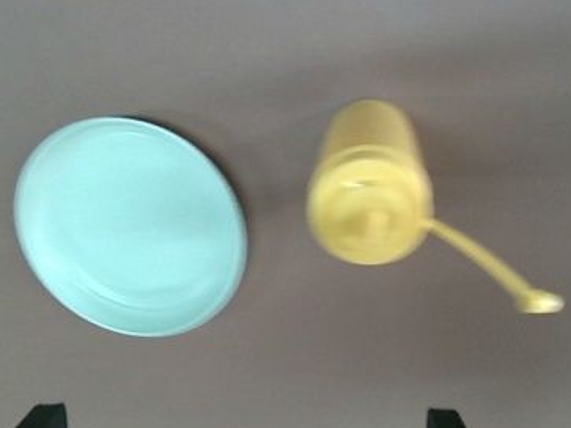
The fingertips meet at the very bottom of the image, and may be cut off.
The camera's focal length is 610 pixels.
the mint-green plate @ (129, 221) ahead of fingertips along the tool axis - 0.37 m
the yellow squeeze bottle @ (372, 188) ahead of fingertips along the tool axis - 0.16 m
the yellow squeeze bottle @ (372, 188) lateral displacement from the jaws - 0.05 m right
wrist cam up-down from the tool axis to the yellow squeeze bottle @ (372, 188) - 0.05 m up
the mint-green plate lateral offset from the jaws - 0.13 m left
